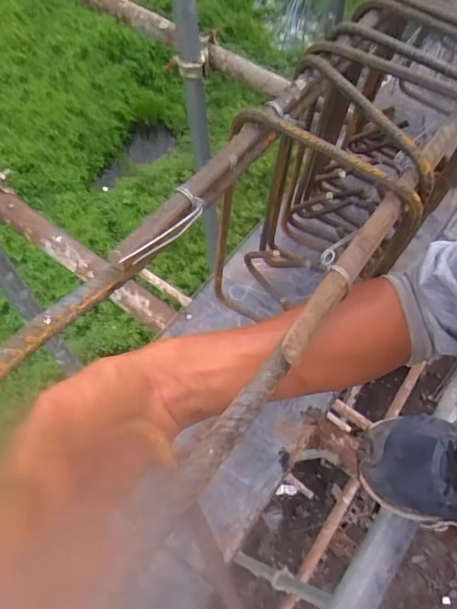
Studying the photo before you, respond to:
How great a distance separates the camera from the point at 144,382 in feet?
0.968

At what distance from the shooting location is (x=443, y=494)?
519 mm

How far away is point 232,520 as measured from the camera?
0.569m

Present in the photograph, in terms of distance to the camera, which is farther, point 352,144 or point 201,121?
point 201,121

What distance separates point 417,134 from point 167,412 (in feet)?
2.869

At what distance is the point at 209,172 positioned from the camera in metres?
0.351

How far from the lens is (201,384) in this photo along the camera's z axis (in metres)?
0.319

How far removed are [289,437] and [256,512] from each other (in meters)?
0.101

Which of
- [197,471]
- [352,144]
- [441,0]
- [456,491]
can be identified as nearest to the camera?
[197,471]

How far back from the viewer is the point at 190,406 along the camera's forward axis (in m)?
0.314

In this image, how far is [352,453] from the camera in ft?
2.199

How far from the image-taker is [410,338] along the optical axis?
1.274 feet

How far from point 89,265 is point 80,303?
500 millimetres

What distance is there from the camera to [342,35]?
438 millimetres

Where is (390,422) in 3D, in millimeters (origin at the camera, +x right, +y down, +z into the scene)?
(192, 141, 562)

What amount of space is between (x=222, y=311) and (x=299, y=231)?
0.552ft

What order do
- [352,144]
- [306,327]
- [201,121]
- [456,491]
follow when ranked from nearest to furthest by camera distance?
[306,327]
[456,491]
[352,144]
[201,121]

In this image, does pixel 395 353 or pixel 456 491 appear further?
pixel 456 491

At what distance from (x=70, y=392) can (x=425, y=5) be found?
477 millimetres

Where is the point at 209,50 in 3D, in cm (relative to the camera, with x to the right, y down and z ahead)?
(-4.2, -55.7, 106.2)

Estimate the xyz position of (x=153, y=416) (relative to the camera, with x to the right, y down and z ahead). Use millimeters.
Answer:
(-47, 70, 299)

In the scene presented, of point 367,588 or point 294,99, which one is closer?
point 294,99

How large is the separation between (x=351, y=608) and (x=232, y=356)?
1.259ft
